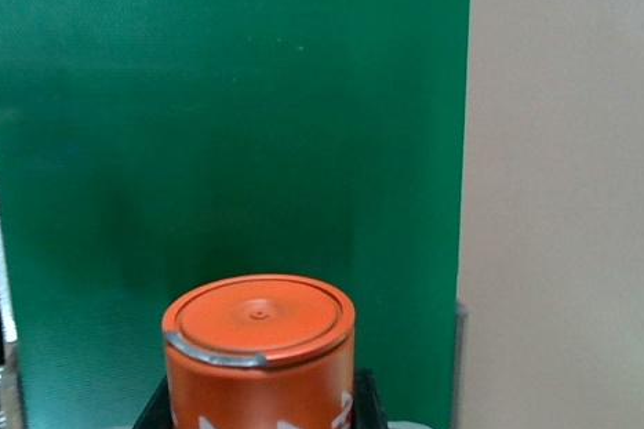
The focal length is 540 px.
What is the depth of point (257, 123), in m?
0.16
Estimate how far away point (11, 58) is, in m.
0.14
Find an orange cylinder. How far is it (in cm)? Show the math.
Position in the image: (258, 345)
Endpoints: (171, 397), (352, 397)
Apparent span = 352 - 171 = 181 px
Real span ≈ 4.2 cm
Depth = focal length · real span / apparent span = 540 · 4.2 / 181 = 12.5 cm
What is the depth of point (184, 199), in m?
0.16
